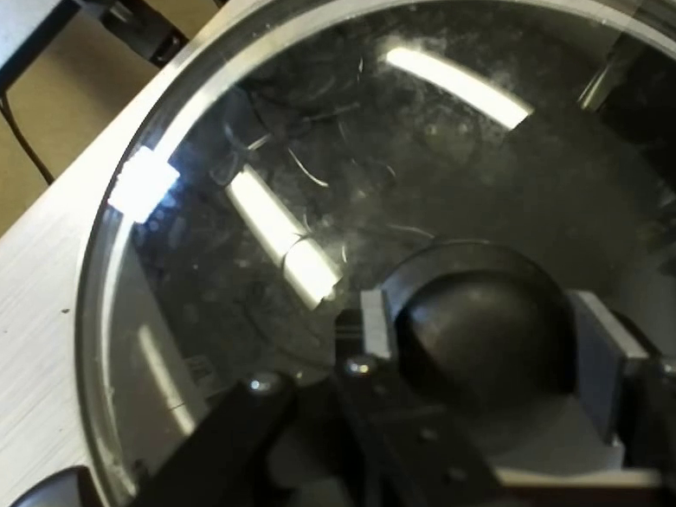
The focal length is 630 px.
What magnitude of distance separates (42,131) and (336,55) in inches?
50.45

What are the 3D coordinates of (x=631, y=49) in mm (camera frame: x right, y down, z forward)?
(90, -62, 193)

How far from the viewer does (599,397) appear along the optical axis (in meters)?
0.14

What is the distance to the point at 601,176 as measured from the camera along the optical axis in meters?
0.19

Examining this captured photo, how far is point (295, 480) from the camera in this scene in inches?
4.62

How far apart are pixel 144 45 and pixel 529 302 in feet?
0.84

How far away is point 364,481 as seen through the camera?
0.12 meters

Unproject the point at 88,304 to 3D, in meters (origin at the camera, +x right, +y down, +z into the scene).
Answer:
(-0.079, 0.016, 0.205)

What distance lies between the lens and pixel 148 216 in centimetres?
20.0

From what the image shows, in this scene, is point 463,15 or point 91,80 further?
point 91,80

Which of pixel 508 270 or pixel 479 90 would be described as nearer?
pixel 508 270

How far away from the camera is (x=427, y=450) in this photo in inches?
3.71

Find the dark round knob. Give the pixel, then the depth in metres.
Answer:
(486, 330), 0.150 metres

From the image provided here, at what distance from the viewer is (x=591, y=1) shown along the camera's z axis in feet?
0.64

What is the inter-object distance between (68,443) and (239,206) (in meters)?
0.21

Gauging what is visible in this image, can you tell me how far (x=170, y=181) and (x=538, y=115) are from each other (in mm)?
115

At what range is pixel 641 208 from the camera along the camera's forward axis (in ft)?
0.62

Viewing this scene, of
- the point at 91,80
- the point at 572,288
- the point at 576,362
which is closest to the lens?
the point at 576,362
